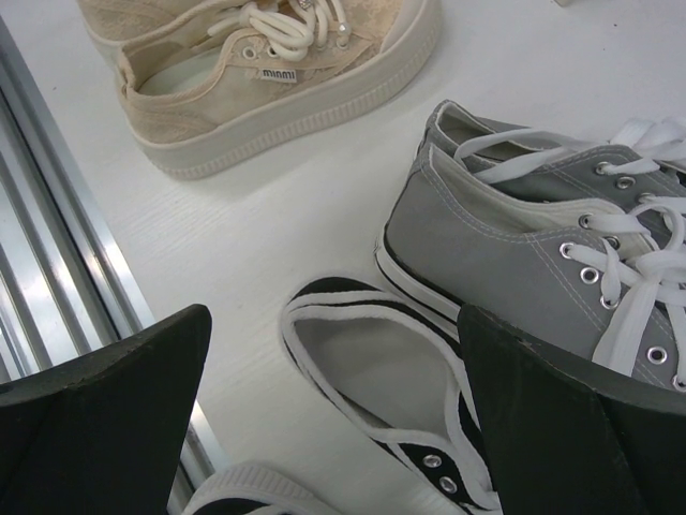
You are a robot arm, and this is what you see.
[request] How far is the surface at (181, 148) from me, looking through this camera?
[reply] Roughly 29.0 cm.
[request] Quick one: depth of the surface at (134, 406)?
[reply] Roughly 9.6 cm.
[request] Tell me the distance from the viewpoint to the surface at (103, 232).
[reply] Roughly 32.5 cm.
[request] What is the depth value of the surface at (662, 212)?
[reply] Roughly 21.0 cm.
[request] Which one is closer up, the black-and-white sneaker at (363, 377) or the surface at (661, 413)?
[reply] The surface at (661, 413).
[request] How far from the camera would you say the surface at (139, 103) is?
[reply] Roughly 25.7 cm.
